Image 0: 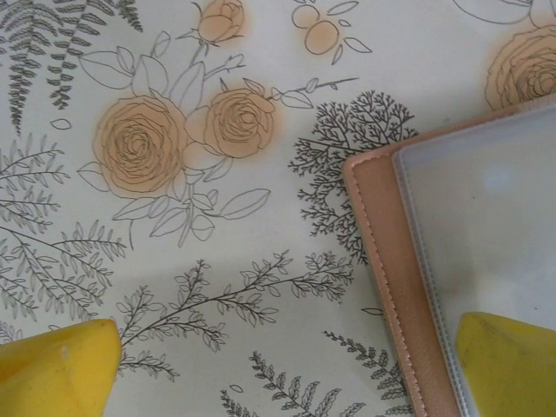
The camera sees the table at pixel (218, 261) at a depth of 12.9cm.
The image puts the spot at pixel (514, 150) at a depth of 10.8cm.
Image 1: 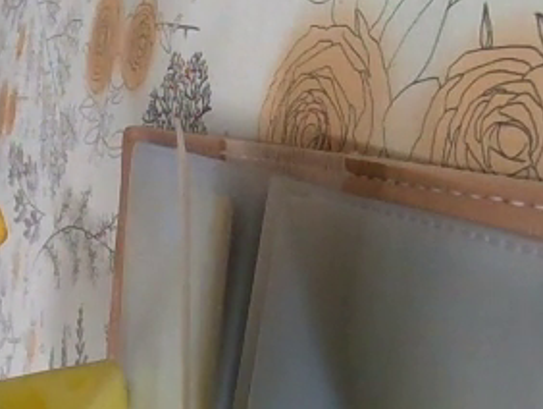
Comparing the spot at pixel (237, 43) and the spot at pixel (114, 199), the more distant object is the spot at pixel (114, 199).
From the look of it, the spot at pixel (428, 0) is 10.9cm from the camera.
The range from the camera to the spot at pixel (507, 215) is 8.4cm.
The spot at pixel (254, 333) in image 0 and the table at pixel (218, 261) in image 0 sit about 3.0cm from each other.
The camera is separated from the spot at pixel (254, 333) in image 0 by 12.7cm.
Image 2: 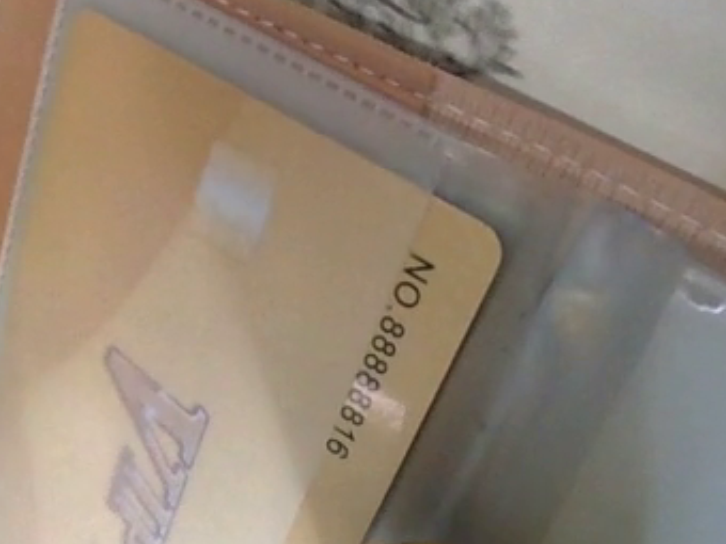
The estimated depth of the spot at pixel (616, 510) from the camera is 8.5cm.
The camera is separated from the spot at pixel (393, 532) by 9.6cm.
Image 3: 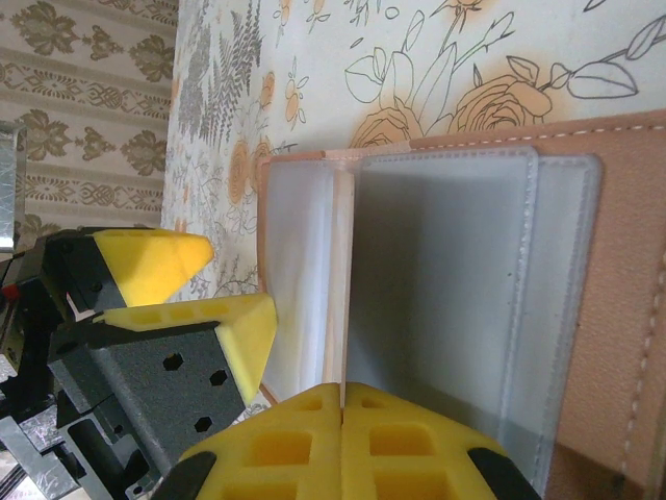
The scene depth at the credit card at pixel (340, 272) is 13.1cm.
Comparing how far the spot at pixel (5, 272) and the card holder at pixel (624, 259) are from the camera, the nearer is the card holder at pixel (624, 259).
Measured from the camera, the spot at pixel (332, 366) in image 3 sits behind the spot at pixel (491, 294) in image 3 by 5.6cm.
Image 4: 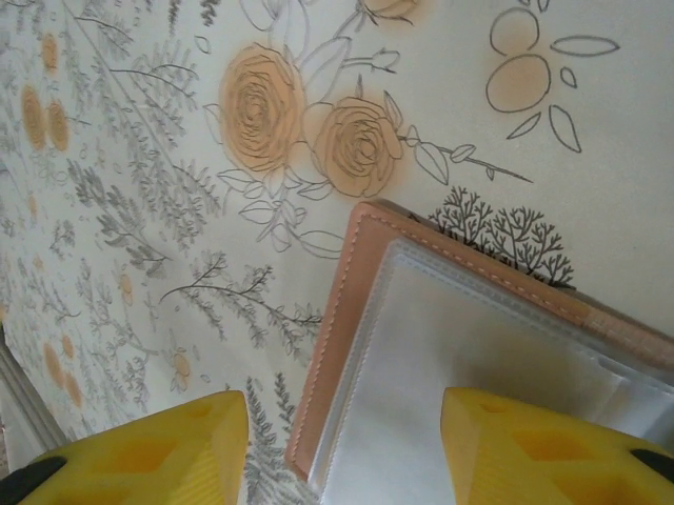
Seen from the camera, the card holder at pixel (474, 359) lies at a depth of 9.7cm.
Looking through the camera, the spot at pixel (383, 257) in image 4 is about 10.7cm away.
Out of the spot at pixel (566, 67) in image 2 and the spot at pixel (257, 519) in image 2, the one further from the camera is the spot at pixel (257, 519) in image 2.
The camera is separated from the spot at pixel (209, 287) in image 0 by 13.0cm.
